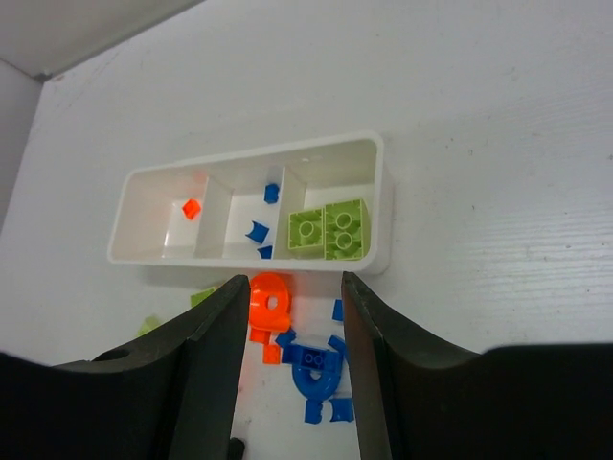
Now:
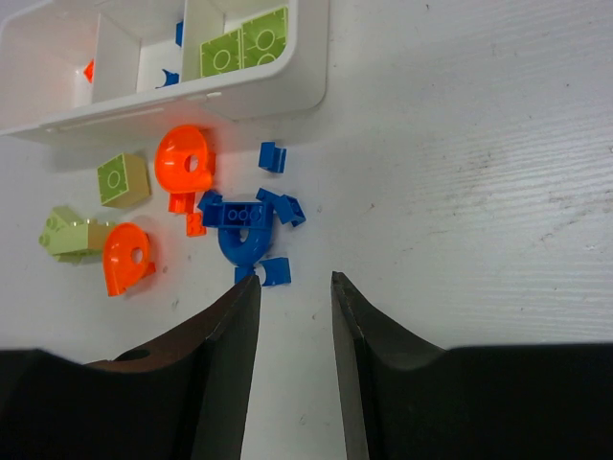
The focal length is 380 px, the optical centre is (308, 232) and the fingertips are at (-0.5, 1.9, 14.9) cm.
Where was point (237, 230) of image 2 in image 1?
[311, 370]
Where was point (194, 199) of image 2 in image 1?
[271, 332]
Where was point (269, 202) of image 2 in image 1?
[341, 351]
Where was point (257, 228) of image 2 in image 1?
[329, 372]
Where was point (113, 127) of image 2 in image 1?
[210, 268]
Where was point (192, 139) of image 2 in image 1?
[275, 284]
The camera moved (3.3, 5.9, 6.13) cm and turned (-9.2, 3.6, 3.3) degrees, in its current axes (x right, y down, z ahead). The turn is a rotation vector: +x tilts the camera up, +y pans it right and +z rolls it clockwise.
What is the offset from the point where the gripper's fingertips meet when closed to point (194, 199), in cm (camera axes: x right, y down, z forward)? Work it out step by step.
Same point in image 1: (271, 332)
Lens distortion: small
With the camera's turn undone = (271, 332) rotated by (9.2, -3.6, -3.3) degrees = (252, 272)
Parallax in y = 272 - 199 = 73 px
Pixels from centre = 272 - 232 = 40 px
Depth = (focal length × move down - pixels from centre × move ahead) / parallax = (380 × 5.9 - 40 × 6.13) / 73 = (2242 - 245.2) / 73 = 1996.8 / 73 = 27.4 cm
Right of the camera = (x - centre x) × depth / focal length = (194 - 308) × 27.4 / 380 = -8.2 cm
Down from the camera = (y - centre y) × depth / focal length = (199 - 232) × 27.4 / 380 = -2.4 cm
From the fingertips = (right, down, depth) - fingertips = (-8.2, -2.4, 27.4) - (-0.5, 1.9, 14.9) = (-7.7, -4.3, 12.5) cm
Would closing now pinch that exact spot? no
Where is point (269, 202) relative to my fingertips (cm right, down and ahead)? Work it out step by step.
Same point in image 1: (341, 351)
Lens distortion: small
With the camera's turn undone = (341, 351) rotated by (9.2, -3.6, -3.3) degrees = (321, 285)
Parallax in y = 285 - 202 = 83 px
Pixels from centre = 285 - 232 = 53 px
Depth = (focal length × move down - pixels from centre × move ahead) / parallax = (380 × 5.9 - 53 × 6.13) / 83 = (2242 - 324.89) / 83 = 1917.11 / 83 = 23.1 cm
Right of the camera = (x - centre x) × depth / focal length = (269 - 308) × 23.1 / 380 = -2.4 cm
Down from the camera = (y - centre y) × depth / focal length = (202 - 232) × 23.1 / 380 = -1.8 cm
From the fingertips = (right, down, depth) - fingertips = (-2.4, -1.8, 23.1) - (-0.5, 1.9, 14.9) = (-1.9, -3.7, 8.2) cm
Would closing now pinch that exact spot? no
